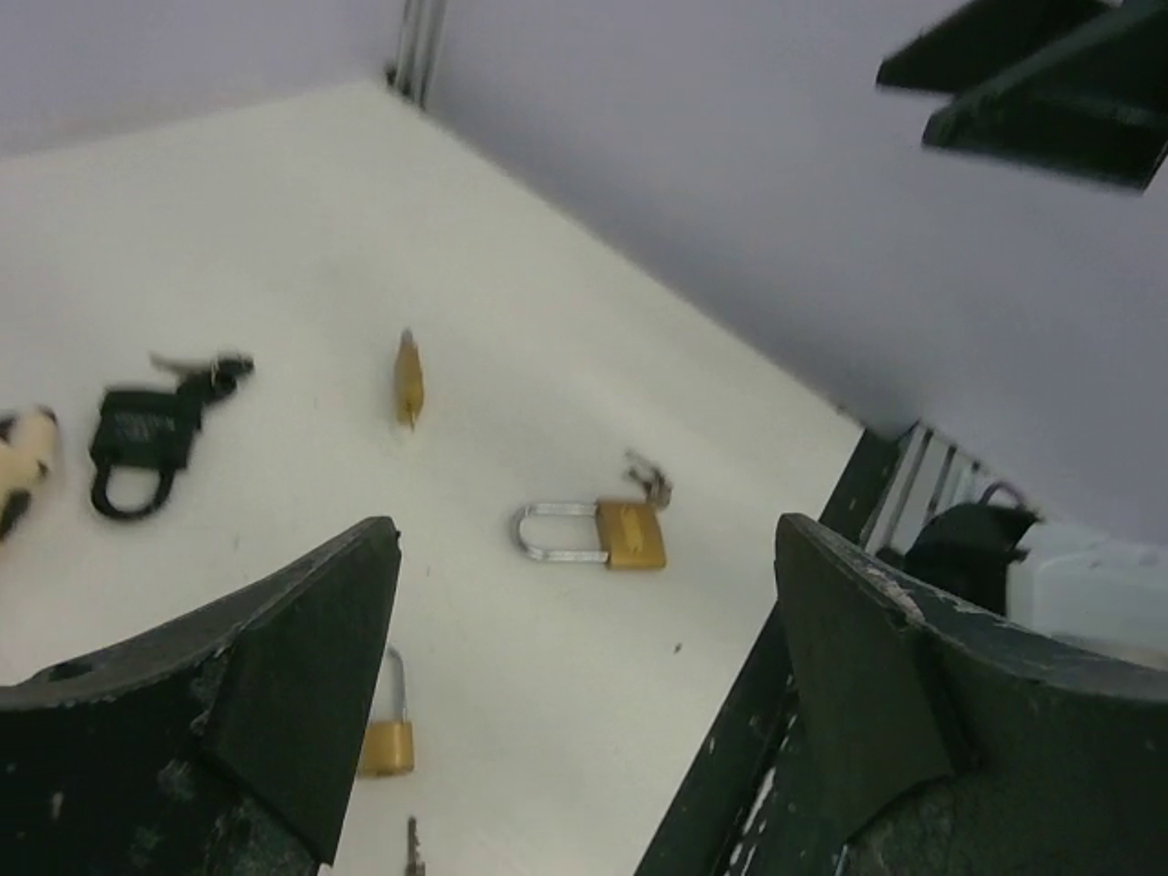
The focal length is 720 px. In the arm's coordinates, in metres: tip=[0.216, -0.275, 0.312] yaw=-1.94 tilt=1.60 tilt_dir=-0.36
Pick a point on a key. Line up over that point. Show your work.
Key: at (411, 834)
Spot straight below the gripper: (397, 847)
Gap right in the picture ≈ 0.006 m
Gap up in the picture ≈ 0.006 m
Picture right, in the arm's axes = (cos(yaw), sin(yaw)) = (cos(-1.94), sin(-1.94)) = (-0.361, -0.933)
Picture up, in the arm's axes = (-sin(yaw), cos(yaw)) = (0.933, -0.361)
Move = gap right · picture right + gap up · picture up = 0.006 · (-0.361, -0.933) + 0.006 · (0.933, -0.361) = (0.003, -0.008) m
Goal = tip + move = (0.216, -0.275) + (0.003, -0.008) = (0.219, -0.283) m
Distance to move = √(0.003² + (-0.008)²) = 0.009 m
Lined up before moving (within 0.02 m)? 0.009 < 0.02, so yes
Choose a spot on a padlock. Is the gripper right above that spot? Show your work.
Padlock: at (626, 524)
Spot straight below the gripper: (397, 847)
Gap right in the picture ≈ 0.131 m
Gap up in the picture ≈ 0.219 m
Picture right, in the arm's axes = (cos(yaw), sin(yaw)) = (cos(-1.94), sin(-1.94)) = (-0.361, -0.933)
Picture up, in the arm's axes = (-sin(yaw), cos(yaw)) = (0.933, -0.361)
Move = gap right · picture right + gap up · picture up = 0.131 · (-0.361, -0.933) + 0.219 · (0.933, -0.361) = (0.157, -0.201) m
Goal = tip + move = (0.216, -0.275) + (0.157, -0.201) = (0.373, -0.476) m
Distance to move = √(0.157² + (-0.201)²) = 0.255 m
Lined up (within 0.02 m)? 0.255 ≥ 0.02, so no
